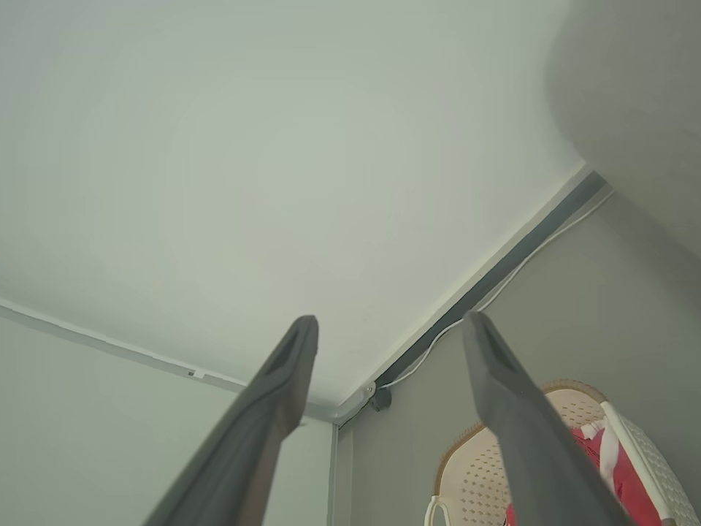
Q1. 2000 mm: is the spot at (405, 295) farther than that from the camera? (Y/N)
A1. N

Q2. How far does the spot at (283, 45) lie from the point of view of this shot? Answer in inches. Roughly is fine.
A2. Around 22 in

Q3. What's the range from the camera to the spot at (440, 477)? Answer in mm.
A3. Around 504 mm

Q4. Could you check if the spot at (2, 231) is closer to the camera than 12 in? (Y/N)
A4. N

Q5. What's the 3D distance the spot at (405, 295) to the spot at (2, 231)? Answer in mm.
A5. Around 841 mm

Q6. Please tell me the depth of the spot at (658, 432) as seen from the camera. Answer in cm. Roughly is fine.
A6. Around 41 cm

